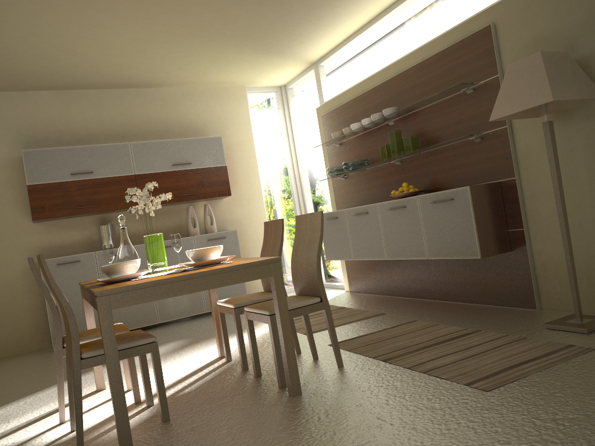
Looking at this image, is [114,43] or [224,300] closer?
[224,300]

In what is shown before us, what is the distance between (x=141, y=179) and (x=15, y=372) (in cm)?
247

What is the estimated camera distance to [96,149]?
236 inches

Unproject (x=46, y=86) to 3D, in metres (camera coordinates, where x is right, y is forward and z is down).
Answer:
(-2.92, 5.98, -1.58)

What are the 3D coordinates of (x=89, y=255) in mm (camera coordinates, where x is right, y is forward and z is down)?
(-2366, 5870, 374)

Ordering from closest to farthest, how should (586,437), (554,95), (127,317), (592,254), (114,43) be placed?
(586,437) < (554,95) < (592,254) < (114,43) < (127,317)

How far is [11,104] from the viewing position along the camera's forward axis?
5940mm

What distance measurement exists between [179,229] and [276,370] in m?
3.93

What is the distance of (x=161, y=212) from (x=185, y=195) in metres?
0.46

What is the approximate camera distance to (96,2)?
4.18m

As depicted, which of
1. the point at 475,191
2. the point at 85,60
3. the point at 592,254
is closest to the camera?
the point at 592,254

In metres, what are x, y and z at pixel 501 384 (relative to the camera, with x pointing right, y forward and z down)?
(1.02, 2.57, 0.81)

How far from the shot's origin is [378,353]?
11.4 ft

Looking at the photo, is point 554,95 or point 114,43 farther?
point 114,43

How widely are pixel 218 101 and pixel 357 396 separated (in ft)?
17.1

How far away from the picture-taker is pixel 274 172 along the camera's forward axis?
7456 millimetres

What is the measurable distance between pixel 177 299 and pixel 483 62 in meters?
4.27

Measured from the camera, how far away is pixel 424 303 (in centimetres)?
501

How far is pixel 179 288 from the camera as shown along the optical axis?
2666mm

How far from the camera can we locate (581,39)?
3423 mm

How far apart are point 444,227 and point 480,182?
0.49 meters

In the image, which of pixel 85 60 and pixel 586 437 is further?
pixel 85 60

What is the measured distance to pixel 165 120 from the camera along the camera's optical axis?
6.70 meters
